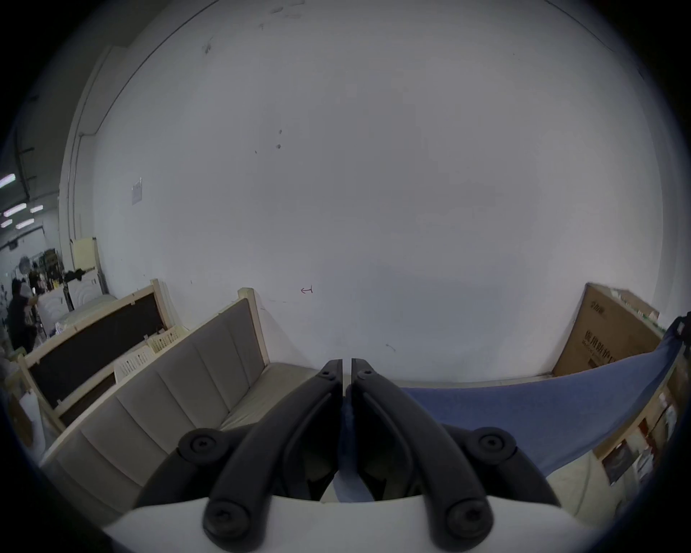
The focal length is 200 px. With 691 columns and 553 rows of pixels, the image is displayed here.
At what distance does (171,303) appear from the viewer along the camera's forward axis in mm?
1034

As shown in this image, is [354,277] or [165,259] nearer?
[354,277]

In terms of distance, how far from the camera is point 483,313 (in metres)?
0.641

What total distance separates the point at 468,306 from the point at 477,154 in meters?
0.521

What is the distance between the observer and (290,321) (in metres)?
0.835

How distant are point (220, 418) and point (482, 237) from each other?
1128 millimetres

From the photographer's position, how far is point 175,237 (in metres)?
0.861

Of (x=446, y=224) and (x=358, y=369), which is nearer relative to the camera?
(x=358, y=369)

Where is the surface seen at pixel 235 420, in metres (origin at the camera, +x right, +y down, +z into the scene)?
(-0.411, 0.531, 0.567)

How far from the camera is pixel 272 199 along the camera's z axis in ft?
2.248

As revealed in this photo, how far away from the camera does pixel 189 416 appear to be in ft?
1.379

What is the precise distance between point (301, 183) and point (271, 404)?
831 mm

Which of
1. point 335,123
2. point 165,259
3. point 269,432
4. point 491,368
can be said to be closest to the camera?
point 269,432

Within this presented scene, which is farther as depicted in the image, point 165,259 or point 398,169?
point 165,259

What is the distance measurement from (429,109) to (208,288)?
47.50 inches

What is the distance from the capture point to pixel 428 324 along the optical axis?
0.705 meters

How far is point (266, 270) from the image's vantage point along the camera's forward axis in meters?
0.781

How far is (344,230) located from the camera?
66.8 centimetres

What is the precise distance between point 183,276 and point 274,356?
68.8 cm

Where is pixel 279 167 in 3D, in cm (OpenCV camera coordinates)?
(-23.6, -39.3, 64.2)

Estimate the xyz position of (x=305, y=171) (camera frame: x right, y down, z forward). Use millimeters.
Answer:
(-138, -361, 630)

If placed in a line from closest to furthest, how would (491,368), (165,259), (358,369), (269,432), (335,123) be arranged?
(269,432)
(358,369)
(335,123)
(491,368)
(165,259)

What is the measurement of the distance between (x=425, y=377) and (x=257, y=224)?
3.088 feet
